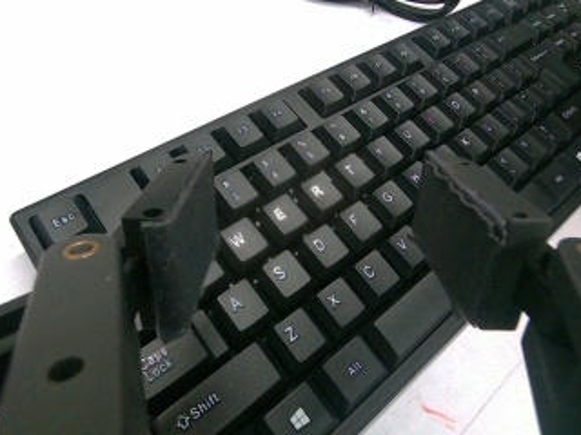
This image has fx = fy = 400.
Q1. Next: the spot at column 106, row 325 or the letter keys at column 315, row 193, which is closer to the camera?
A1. The spot at column 106, row 325

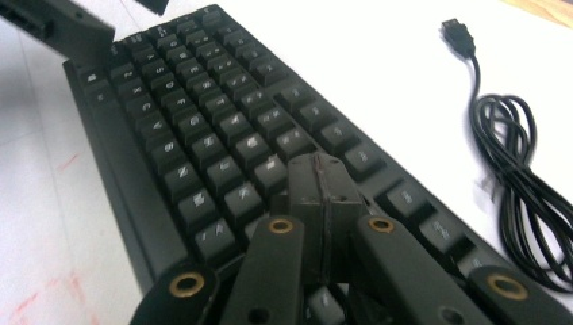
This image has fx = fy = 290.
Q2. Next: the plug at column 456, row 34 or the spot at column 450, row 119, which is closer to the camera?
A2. The spot at column 450, row 119

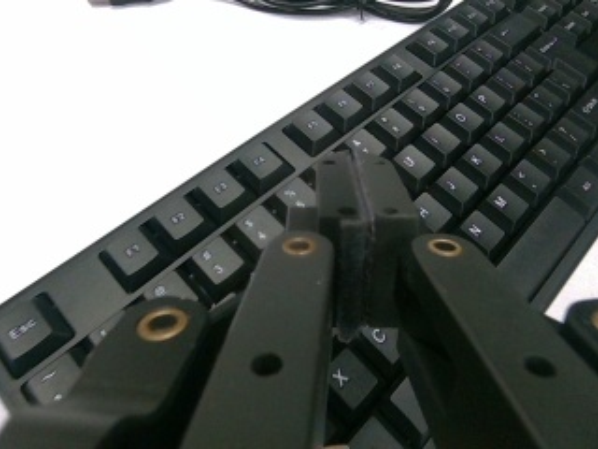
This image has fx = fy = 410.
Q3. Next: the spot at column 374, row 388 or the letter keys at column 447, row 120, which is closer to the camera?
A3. The spot at column 374, row 388

